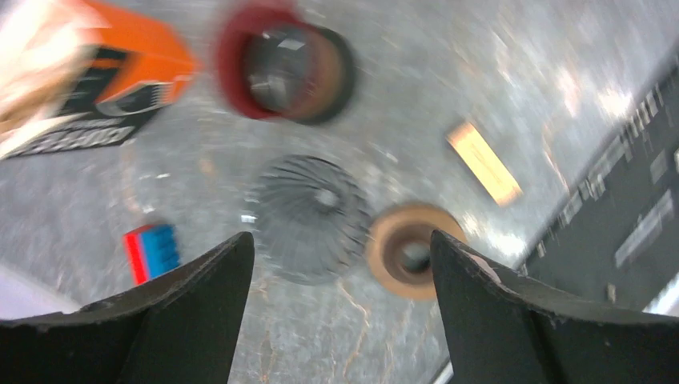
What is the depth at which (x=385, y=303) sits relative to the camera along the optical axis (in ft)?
1.237

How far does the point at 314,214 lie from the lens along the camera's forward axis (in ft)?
1.203

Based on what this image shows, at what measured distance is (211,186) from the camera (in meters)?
0.380

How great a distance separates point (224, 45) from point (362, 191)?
186 millimetres

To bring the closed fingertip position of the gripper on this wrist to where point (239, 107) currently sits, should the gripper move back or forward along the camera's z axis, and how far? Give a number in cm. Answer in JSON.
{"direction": "forward", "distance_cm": 8.3}

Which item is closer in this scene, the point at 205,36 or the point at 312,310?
the point at 205,36

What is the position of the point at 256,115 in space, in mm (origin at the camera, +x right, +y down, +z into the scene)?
(-61, -54, 239)

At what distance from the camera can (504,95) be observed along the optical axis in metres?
0.309

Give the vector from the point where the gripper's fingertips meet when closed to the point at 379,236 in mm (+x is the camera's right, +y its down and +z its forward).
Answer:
(37, 25, 197)

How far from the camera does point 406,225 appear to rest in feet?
1.112

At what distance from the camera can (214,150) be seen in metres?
0.370

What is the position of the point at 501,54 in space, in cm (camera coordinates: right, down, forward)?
(13.7, -12.2, 30.1)

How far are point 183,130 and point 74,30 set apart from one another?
142mm

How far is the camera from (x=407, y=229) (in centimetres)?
34.0

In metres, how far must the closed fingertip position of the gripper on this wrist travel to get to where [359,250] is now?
0.223

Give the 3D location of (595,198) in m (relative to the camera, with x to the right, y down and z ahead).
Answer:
(0.229, 0.005, 0.314)

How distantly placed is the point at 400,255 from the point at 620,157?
8.48 inches

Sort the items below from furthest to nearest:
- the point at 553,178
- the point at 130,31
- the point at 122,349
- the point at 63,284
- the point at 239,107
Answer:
the point at 63,284 > the point at 553,178 > the point at 130,31 > the point at 239,107 > the point at 122,349

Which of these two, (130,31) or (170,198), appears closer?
(130,31)

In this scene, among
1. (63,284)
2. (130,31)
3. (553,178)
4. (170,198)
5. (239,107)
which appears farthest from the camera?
(63,284)

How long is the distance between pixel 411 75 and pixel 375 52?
0.040 m

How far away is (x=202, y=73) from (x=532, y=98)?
1.041ft

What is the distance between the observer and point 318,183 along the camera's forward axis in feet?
1.175

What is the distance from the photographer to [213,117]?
1.185 ft

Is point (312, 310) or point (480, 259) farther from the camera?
point (312, 310)

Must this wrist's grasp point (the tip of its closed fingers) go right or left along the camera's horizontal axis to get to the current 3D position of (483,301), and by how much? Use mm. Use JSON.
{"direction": "right", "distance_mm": 38}
